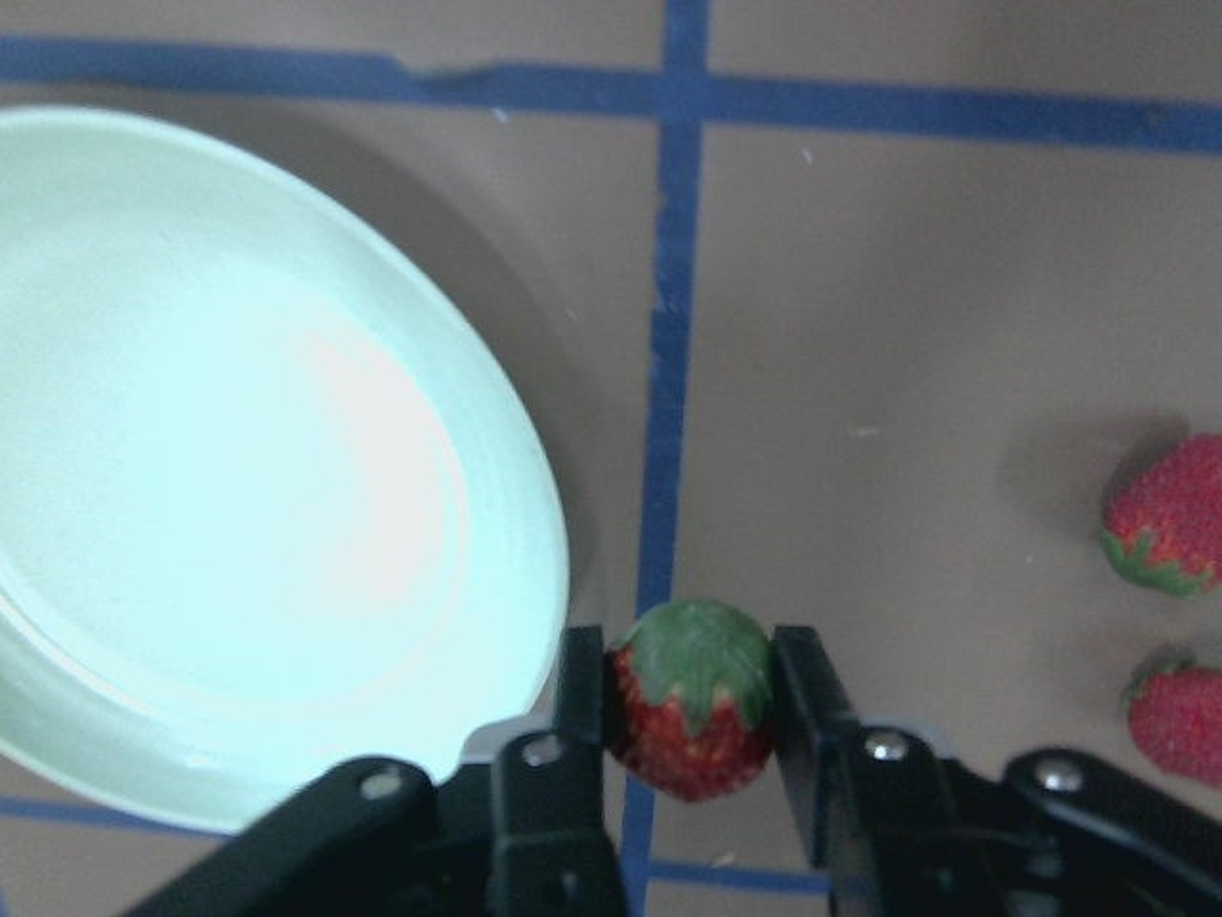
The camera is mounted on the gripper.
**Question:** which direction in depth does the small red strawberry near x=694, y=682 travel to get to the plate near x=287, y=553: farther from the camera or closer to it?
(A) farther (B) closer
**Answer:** A

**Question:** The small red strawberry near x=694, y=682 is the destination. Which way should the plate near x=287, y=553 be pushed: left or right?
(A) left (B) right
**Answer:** B

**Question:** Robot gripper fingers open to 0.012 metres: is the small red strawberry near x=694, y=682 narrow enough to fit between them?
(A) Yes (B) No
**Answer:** B

